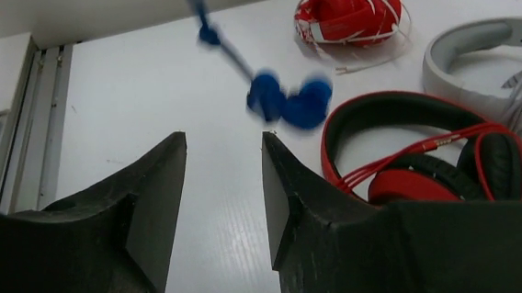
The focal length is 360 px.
**Question:** Viewed upside down, would the red-and-black headphones located at (486, 173) look higher in the photo than the white headphones located at (500, 106)?
**Answer:** Yes.

**Question:** With y measured upward from the image's bottom edge, is the y of the white headphones located at (500, 106) less than the y of the red-and-black headphones located at (486, 173)?
**Answer:** No.

